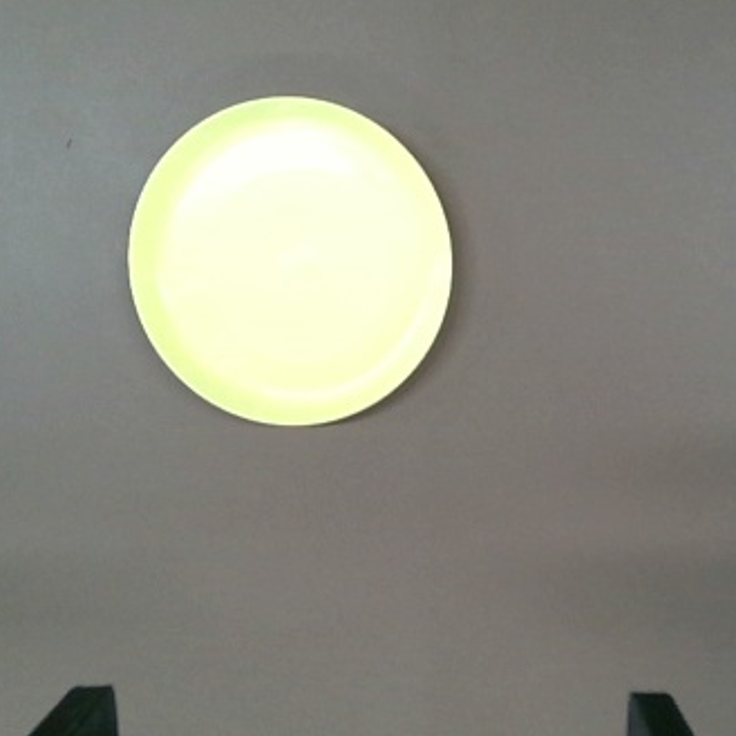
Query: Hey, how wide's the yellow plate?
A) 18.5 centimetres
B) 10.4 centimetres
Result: A) 18.5 centimetres
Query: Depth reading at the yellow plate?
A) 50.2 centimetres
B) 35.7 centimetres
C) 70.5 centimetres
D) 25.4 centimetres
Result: A) 50.2 centimetres
